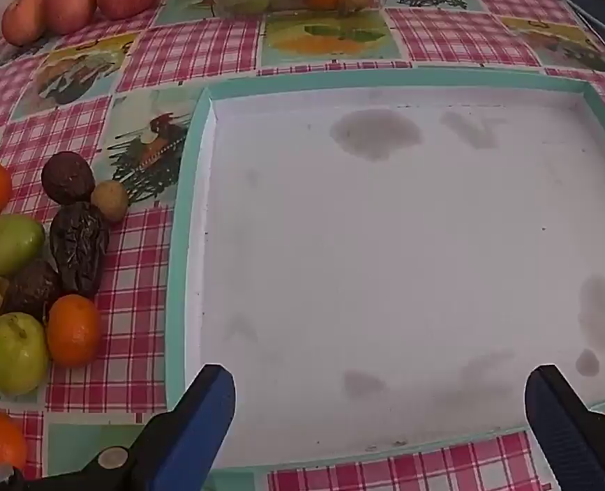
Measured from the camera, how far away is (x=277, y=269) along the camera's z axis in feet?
0.722

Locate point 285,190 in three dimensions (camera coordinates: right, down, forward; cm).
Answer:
(-1.0, -3.2, 24.8)

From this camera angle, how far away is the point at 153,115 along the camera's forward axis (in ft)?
0.985

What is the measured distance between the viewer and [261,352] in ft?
0.647

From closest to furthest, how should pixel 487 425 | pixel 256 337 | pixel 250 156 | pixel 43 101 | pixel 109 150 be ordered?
pixel 487 425, pixel 256 337, pixel 250 156, pixel 109 150, pixel 43 101

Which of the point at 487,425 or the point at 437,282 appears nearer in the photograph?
the point at 487,425

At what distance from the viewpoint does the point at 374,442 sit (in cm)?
17.1

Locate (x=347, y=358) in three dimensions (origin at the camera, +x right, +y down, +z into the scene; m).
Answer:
(0.020, 0.052, 0.193)

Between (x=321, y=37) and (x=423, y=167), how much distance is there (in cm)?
16.8

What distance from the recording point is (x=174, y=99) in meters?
0.306

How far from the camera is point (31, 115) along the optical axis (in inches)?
12.56

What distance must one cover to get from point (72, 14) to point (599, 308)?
560mm

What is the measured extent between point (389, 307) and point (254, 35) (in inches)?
10.76

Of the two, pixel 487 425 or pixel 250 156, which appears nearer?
pixel 487 425

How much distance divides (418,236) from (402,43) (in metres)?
0.195

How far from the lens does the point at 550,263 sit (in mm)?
211

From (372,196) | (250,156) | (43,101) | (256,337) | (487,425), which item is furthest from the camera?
(43,101)

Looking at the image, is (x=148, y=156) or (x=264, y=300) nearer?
(x=264, y=300)

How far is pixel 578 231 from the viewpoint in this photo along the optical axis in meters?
0.220

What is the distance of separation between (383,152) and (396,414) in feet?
0.521

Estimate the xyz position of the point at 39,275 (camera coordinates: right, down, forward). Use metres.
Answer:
(-0.144, 0.015, 0.200)

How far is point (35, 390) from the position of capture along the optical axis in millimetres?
192

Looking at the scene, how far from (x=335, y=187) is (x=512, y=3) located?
0.364 meters
